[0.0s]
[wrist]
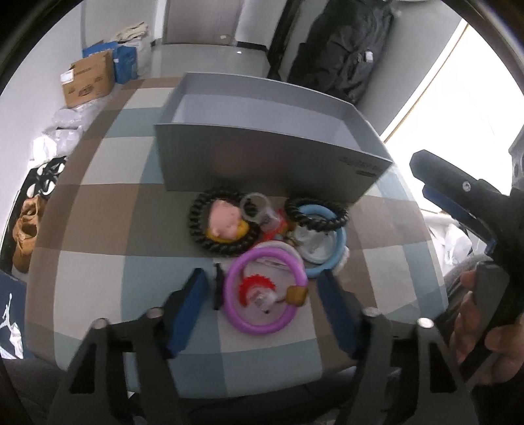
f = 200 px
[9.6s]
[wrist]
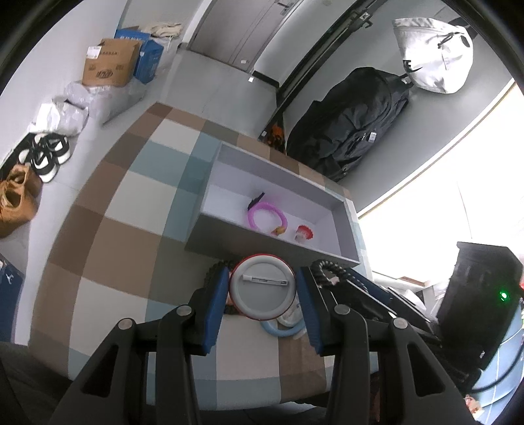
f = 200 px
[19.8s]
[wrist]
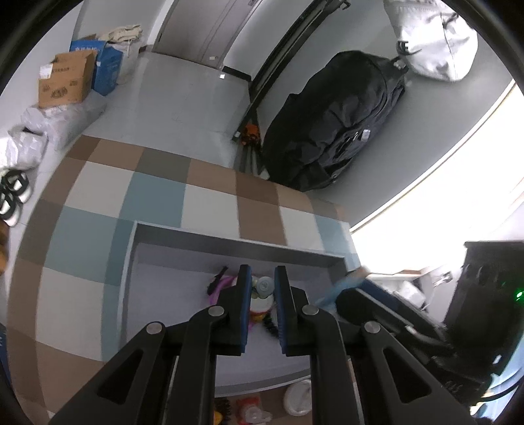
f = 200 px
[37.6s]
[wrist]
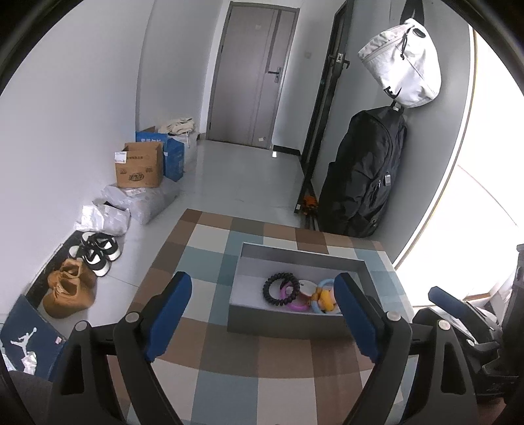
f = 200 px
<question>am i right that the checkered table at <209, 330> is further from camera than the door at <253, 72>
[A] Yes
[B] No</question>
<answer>[B]</answer>
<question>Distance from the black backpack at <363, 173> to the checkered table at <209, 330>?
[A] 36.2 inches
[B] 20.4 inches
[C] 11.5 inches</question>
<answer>[B]</answer>
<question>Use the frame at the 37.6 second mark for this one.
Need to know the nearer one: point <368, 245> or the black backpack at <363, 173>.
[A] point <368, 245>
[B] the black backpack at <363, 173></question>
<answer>[A]</answer>
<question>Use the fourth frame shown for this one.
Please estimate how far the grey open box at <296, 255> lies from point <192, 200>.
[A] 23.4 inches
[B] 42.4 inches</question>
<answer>[B]</answer>
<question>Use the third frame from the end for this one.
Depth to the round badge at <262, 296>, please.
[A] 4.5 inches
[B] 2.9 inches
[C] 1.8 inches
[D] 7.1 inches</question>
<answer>[A]</answer>
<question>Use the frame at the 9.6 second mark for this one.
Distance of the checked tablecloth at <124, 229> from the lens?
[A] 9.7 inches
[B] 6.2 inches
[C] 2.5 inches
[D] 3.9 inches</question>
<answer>[B]</answer>
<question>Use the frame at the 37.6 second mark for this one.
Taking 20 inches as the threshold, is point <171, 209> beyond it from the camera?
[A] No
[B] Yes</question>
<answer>[B]</answer>
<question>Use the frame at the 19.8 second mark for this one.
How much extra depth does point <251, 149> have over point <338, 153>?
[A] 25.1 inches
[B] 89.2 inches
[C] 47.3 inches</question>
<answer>[A]</answer>
